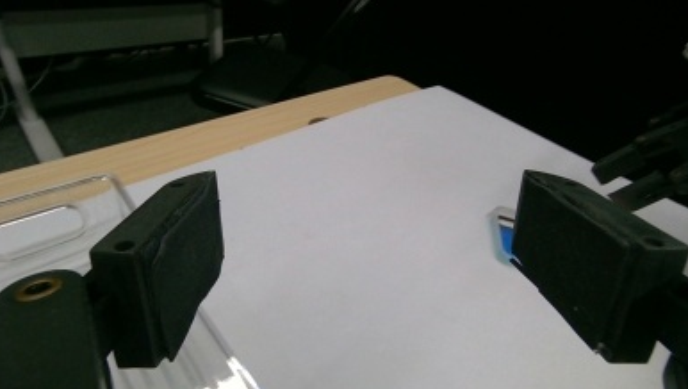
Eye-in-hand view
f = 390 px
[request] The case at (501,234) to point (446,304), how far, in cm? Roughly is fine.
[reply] 12 centimeters
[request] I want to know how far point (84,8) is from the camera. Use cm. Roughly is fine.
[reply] 140 centimeters
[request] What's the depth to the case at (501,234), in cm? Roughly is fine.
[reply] 39 centimeters
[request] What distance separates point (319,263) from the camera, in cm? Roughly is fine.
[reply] 32 centimeters
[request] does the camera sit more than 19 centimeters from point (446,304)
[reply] Yep
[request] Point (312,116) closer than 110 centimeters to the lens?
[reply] Yep
